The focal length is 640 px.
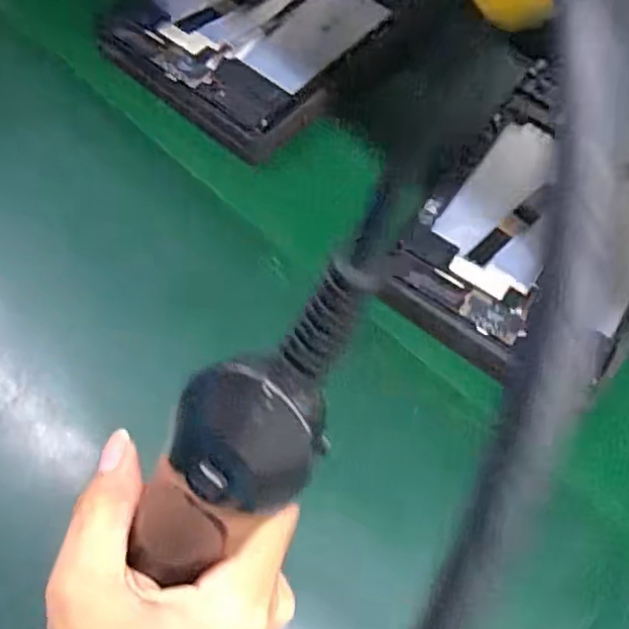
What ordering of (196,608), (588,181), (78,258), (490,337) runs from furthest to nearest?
(78,258) > (588,181) > (490,337) > (196,608)

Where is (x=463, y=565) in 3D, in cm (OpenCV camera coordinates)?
(10.4, 17.7, 42.6)

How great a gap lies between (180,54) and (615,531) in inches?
17.19

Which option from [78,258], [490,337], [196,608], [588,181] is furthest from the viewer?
[78,258]

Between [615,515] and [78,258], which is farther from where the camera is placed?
[78,258]

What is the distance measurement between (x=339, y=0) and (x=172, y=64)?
0.15 metres

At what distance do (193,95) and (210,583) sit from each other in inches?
13.84

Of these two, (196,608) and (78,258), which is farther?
(78,258)

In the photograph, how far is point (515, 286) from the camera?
0.41 meters

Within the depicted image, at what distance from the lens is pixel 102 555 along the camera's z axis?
197 mm

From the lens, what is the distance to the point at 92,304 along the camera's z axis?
0.58 metres

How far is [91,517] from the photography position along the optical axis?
0.655 ft

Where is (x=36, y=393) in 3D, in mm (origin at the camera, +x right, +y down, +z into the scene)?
(-258, 76, 582)

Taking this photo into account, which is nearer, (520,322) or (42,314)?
(520,322)

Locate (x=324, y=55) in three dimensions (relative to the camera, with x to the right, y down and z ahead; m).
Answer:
(0.006, -0.175, 0.492)

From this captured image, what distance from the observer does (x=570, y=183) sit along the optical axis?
44.2 cm

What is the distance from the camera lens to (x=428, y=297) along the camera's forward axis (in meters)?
0.40

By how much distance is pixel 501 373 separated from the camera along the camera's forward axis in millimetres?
395

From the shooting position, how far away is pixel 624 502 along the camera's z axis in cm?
42.4

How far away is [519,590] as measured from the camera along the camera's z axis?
416mm

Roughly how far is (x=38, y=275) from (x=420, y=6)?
375 millimetres

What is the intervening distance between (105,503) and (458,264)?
0.28 metres

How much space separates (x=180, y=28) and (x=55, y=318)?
264mm
